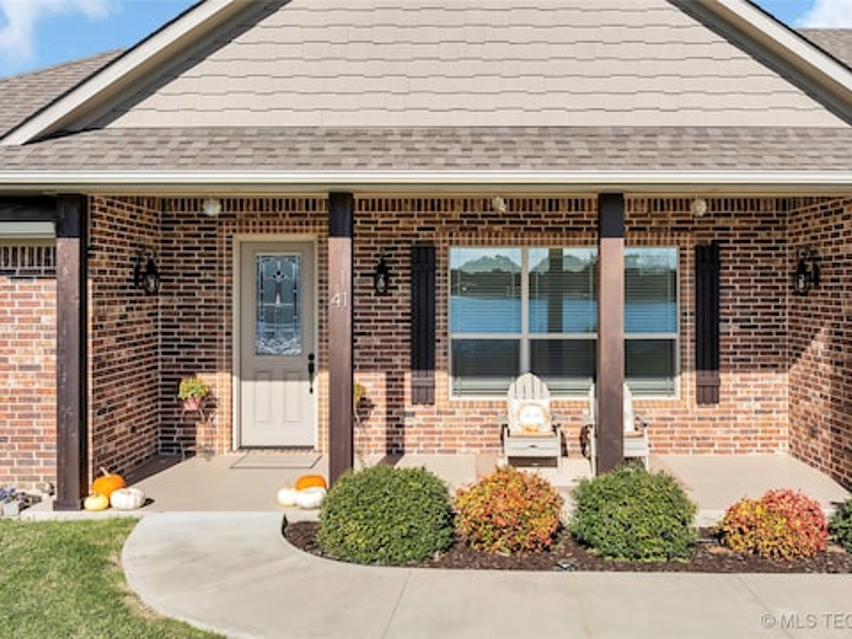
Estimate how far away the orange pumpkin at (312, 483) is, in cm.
660.7
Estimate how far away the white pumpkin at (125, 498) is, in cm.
641.8
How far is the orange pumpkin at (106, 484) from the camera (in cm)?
656.4
